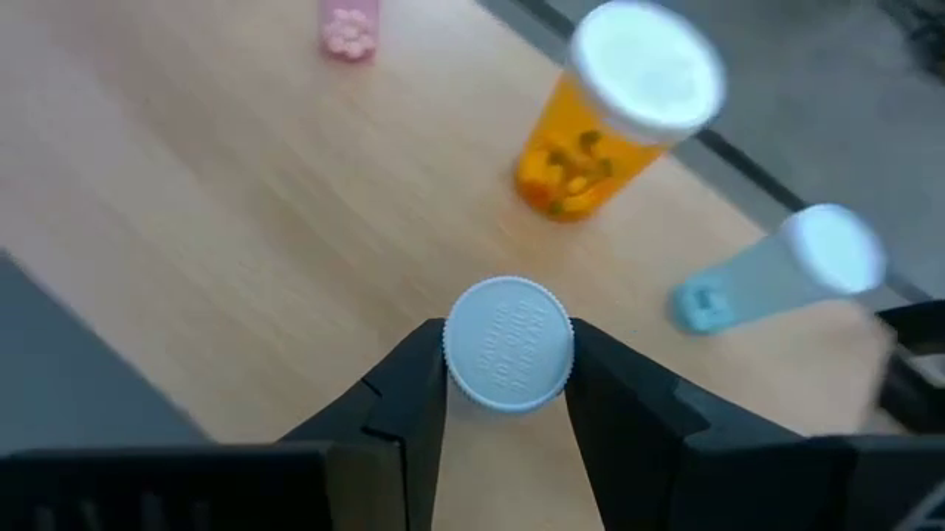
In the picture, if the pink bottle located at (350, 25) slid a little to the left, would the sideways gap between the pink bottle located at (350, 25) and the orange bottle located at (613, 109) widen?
yes
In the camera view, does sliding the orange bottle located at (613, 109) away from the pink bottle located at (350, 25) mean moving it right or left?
right
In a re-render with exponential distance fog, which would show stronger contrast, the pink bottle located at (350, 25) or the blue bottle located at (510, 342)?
the blue bottle
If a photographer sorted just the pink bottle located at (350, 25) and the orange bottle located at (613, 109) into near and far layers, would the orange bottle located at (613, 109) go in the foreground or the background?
the foreground
